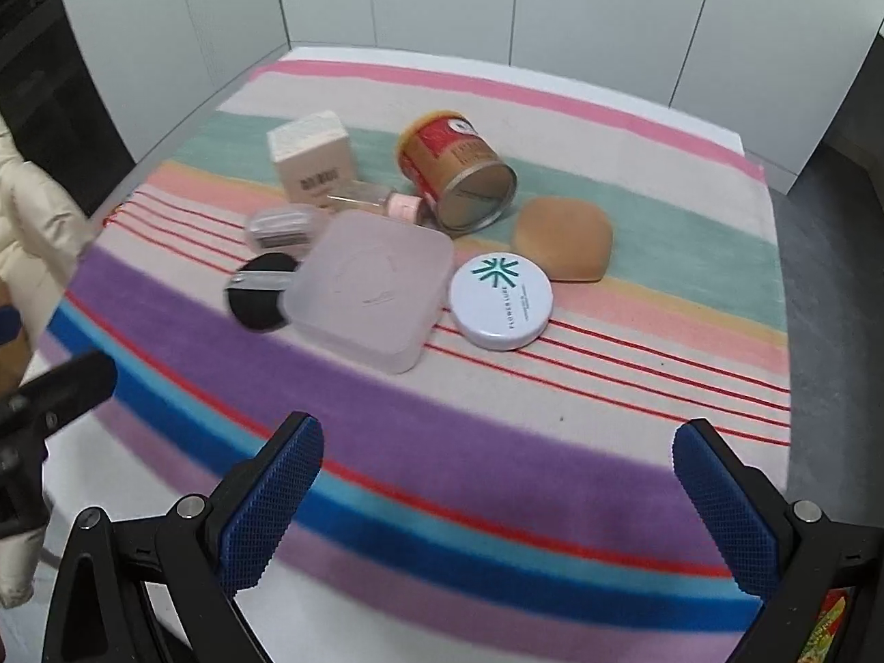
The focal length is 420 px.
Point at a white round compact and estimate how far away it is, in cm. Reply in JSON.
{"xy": [499, 297], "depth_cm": 22.8}
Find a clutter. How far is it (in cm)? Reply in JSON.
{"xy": [461, 177], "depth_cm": 23.0}
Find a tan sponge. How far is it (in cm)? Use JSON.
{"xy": [563, 235], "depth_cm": 25.5}
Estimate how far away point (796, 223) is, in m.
0.971
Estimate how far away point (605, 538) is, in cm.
17.6
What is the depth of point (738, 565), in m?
0.064
